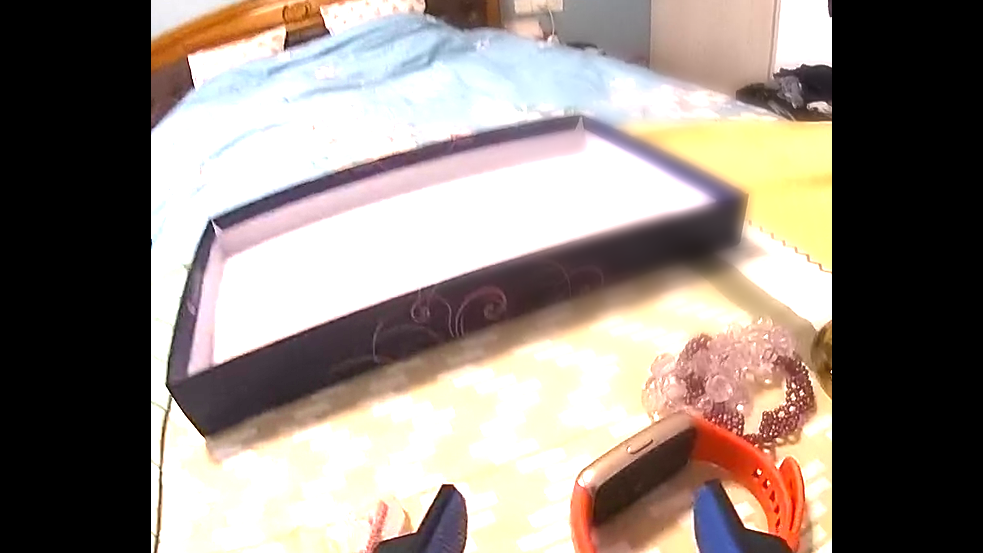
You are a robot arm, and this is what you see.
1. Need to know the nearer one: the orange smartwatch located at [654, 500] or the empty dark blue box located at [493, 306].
the orange smartwatch
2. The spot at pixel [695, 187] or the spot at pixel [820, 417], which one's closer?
the spot at pixel [820, 417]
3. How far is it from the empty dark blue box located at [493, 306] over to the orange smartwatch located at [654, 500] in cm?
10.8 centimeters
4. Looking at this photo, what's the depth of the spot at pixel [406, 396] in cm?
19.2 centimeters
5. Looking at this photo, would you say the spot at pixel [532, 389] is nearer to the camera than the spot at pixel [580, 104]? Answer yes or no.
yes
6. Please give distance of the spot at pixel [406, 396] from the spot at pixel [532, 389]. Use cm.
5.0 centimeters
